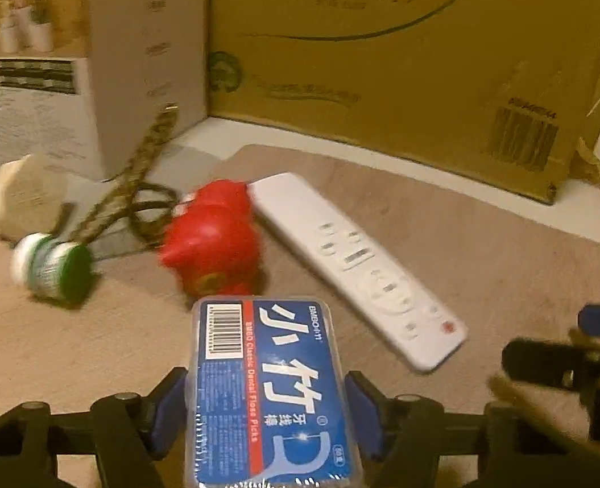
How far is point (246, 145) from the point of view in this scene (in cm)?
33.4

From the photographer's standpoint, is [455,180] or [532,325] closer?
[532,325]

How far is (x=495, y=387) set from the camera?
180 mm

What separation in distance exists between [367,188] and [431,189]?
5.2 centimetres

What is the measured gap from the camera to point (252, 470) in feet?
0.34

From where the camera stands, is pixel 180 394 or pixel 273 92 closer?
pixel 180 394

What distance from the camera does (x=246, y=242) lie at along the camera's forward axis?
191 millimetres

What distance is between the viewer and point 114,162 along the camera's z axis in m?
0.28

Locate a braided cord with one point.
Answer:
[132, 182]

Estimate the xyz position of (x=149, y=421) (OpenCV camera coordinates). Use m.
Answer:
(-0.035, 0.042, 0.090)

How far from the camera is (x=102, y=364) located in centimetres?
16.7

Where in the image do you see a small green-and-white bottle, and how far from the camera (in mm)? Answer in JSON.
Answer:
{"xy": [53, 264], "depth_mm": 174}

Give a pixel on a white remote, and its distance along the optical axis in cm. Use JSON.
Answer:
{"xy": [360, 267], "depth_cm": 21.5}

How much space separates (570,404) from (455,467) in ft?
0.27

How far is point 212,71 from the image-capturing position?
0.35 m

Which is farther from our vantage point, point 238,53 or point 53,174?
point 238,53

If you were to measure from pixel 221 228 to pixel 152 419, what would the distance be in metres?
0.11

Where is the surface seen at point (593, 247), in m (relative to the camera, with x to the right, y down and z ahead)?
(0.236, -0.001, 0.281)

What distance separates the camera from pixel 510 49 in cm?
25.9
